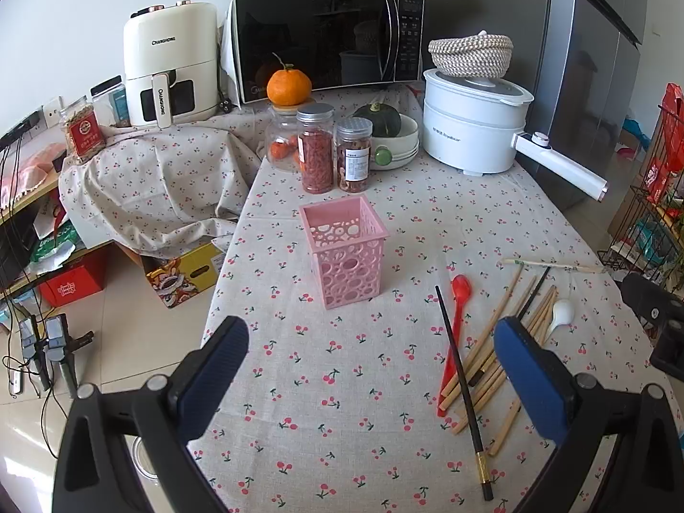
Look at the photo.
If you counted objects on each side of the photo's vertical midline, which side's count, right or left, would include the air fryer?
left
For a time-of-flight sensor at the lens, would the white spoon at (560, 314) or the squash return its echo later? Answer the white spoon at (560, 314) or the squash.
the squash
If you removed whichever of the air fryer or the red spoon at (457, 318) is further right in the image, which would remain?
the air fryer
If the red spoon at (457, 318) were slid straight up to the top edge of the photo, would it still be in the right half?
yes
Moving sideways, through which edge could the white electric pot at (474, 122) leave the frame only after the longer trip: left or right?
left
